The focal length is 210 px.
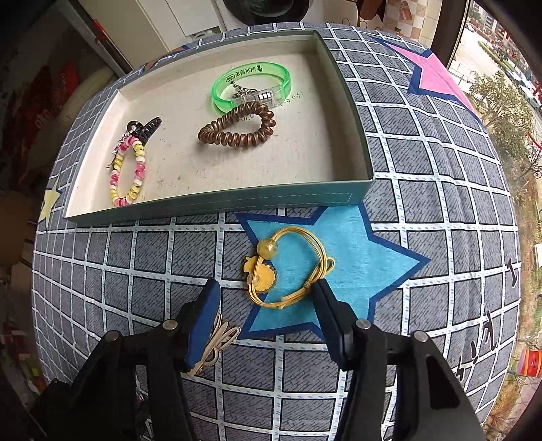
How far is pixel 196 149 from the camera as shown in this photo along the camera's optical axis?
16.3 cm

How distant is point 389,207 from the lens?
12.6cm

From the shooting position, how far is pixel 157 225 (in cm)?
15.7

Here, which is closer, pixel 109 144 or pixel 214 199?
pixel 214 199

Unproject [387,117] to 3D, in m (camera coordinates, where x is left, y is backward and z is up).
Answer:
(-0.109, -0.142, 0.101)

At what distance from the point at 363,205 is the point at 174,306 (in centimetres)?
15.4

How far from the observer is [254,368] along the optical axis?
0.119 meters

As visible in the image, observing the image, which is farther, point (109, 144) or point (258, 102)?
point (109, 144)

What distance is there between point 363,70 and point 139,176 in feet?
0.840

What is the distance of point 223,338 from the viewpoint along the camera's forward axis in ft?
0.414

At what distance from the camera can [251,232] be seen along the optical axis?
14.1cm

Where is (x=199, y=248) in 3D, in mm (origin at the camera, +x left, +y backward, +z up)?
(47, -145, -12)

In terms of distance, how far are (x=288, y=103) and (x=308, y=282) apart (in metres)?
0.148

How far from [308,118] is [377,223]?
0.324ft

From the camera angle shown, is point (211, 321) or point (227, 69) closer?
point (211, 321)

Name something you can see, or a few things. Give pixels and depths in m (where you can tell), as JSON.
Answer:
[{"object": "brown coil hair tie", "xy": [237, 129]}, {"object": "beige clip", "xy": [216, 342], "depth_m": 0.125}, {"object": "green bangle", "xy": [250, 86]}, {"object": "pink-yellow bead bracelet", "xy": [128, 176]}, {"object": "teal tray", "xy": [216, 204], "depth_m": 0.129}]

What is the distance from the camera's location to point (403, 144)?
5.26 inches

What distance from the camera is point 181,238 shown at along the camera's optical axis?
5.91 inches
